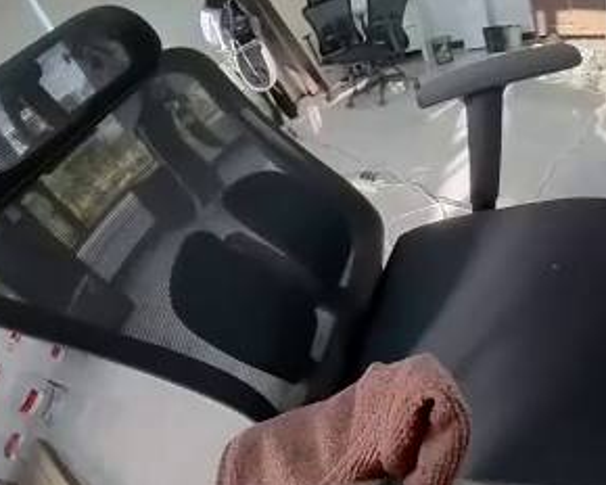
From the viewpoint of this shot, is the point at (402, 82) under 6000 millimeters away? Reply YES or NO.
YES
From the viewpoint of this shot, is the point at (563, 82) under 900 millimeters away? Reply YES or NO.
NO
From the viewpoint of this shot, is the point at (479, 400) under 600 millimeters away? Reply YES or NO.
YES
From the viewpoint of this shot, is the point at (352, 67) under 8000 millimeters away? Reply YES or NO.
YES
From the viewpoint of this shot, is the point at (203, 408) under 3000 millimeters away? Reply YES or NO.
YES
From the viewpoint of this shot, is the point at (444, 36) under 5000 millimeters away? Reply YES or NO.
YES
